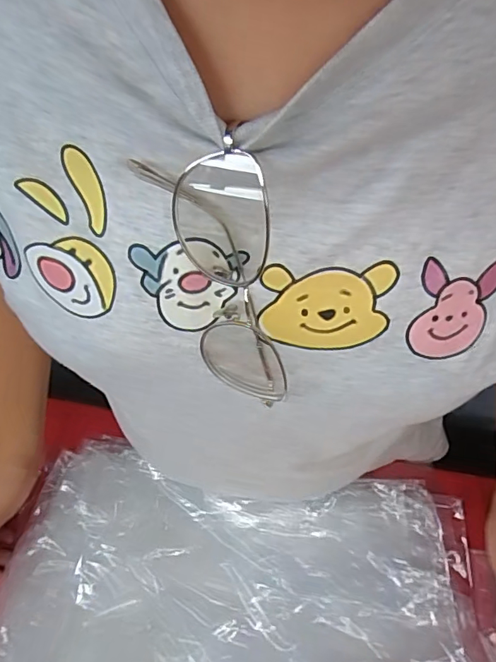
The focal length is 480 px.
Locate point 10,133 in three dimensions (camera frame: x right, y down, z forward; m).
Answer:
(-0.100, -0.083, 0.202)

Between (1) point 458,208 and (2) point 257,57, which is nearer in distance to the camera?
(2) point 257,57

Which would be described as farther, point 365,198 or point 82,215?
point 82,215

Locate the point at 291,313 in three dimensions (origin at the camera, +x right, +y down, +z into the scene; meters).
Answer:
(0.021, -0.008, 0.228)

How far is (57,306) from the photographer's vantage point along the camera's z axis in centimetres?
24.1

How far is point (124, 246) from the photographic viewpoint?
217mm

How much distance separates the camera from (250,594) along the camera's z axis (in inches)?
18.21

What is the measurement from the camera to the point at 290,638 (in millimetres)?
441

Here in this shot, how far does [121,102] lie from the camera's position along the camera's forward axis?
0.585 feet

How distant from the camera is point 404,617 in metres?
0.448

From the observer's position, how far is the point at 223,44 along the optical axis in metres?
0.167

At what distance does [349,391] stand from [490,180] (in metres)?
0.117

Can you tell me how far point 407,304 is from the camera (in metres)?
0.216

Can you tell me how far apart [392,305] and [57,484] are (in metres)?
0.435

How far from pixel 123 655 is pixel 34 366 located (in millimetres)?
269

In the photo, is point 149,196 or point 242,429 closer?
point 149,196

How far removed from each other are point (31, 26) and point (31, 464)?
401 millimetres

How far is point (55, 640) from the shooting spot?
429 millimetres

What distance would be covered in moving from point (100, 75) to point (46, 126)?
0.125 feet

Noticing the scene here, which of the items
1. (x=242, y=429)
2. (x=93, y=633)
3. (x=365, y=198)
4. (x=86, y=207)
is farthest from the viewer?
(x=93, y=633)

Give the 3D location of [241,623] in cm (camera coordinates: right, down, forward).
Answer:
(-0.6, 26.9, 44.1)

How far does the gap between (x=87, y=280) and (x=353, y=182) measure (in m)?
0.127

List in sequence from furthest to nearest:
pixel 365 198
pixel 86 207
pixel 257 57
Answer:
pixel 86 207, pixel 365 198, pixel 257 57
